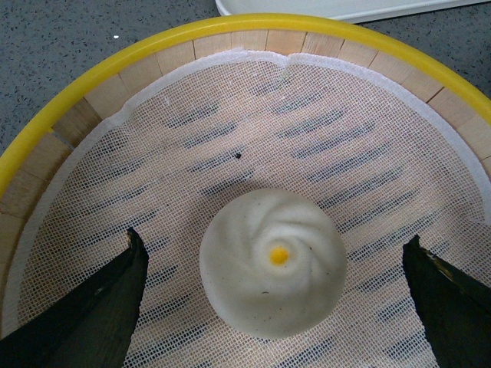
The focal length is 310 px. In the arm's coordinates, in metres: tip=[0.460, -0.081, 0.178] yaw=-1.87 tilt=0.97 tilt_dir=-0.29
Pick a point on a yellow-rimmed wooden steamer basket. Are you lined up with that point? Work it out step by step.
Yellow-rimmed wooden steamer basket: at (31, 161)
Where the gripper would land, going straight down: (272, 252)
Gap right in the image ≈ -0.088 m
Gap up in the image ≈ 0.031 m
Image right, in the arm's axes = (cos(yaw), sin(yaw)) = (cos(-1.87), sin(-1.87)) = (-0.295, -0.956)
Image up, in the arm's axes = (-sin(yaw), cos(yaw)) = (0.956, -0.295)
Move = gap right × image right + gap up × image up = -0.088 × (-0.295, -0.956) + 0.031 × (0.956, -0.295) = (0.056, 0.075) m
Goal = tip + move = (0.460, -0.081) + (0.056, 0.075) = (0.516, -0.006) m
Length of the move = √(0.056² + 0.075²) = 0.094 m
Lined up (within 0.02 m)? 0.094 ≥ 0.02, so no
